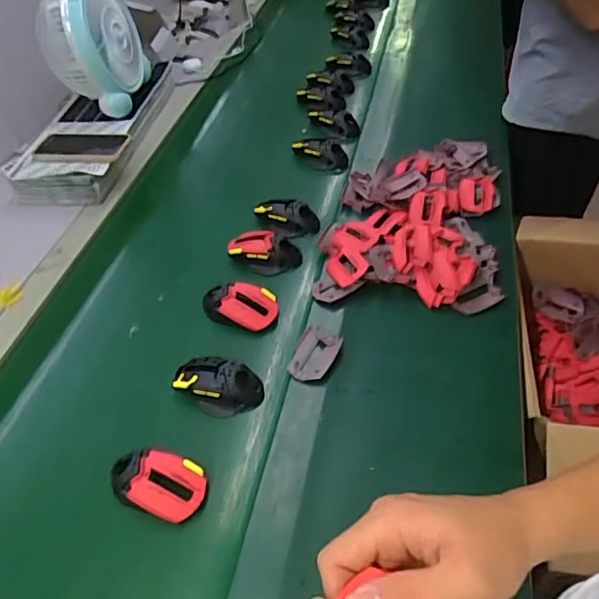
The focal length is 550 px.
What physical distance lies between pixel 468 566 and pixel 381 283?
55.2 centimetres

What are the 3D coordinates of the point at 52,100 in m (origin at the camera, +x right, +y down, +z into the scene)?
(-0.453, -0.367, 1.039)

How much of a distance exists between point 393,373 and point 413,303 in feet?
0.394

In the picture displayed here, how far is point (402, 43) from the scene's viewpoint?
1.363 metres

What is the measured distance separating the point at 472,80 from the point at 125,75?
2.886 feet

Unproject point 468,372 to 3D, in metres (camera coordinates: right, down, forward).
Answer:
(0.224, 0.097, 0.709)

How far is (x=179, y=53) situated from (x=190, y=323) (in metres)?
0.844

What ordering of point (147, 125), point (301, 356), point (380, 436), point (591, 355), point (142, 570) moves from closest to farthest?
point (142, 570) < point (380, 436) < point (301, 356) < point (591, 355) < point (147, 125)

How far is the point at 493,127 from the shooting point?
1.370m

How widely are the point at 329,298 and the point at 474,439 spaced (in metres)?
0.281

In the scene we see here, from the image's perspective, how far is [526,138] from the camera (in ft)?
3.238

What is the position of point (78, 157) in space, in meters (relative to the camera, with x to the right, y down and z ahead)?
(-0.381, -0.247, 0.977)

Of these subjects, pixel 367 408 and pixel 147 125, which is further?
pixel 147 125

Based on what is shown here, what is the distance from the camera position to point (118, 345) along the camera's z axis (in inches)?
30.94

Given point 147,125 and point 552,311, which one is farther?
point 147,125

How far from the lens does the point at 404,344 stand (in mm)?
741

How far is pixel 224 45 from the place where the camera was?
1401mm

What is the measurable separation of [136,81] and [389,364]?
76.0 centimetres

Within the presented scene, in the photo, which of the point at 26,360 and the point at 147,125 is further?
the point at 147,125

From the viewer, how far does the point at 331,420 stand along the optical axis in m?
0.673

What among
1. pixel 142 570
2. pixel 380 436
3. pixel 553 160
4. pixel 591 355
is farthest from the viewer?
pixel 553 160

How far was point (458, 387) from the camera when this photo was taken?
69.4cm

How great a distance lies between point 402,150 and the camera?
1.268 metres
